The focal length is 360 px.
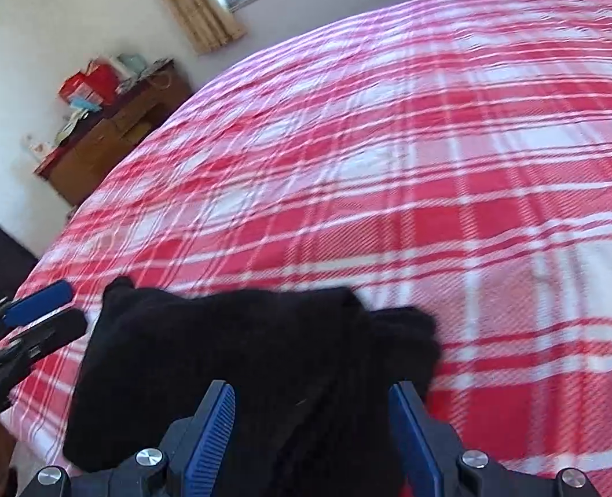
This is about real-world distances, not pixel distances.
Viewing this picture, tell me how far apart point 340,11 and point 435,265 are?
7.531ft

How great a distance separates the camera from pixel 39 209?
1896mm

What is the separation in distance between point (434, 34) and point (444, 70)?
24.6 cm

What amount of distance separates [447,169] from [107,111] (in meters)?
2.263

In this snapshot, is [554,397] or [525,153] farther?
[525,153]

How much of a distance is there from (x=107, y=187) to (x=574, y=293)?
2.868 feet

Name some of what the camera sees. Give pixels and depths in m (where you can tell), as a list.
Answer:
- wooden dresser (109, 133): 1.868 m
- black pants (248, 394)

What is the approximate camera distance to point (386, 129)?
13.82 inches

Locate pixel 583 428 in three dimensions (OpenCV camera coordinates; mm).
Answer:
(109, 65, 93)

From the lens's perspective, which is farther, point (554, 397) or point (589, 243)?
point (589, 243)

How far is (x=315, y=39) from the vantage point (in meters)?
0.986

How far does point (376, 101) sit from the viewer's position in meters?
0.413

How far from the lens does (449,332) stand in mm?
165

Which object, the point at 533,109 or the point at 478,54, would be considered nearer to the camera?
the point at 533,109

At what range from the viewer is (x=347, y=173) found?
32.0 centimetres

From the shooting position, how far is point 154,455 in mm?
69

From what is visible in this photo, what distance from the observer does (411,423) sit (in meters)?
0.084

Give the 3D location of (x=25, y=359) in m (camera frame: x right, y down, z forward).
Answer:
(-0.157, 0.055, 0.145)
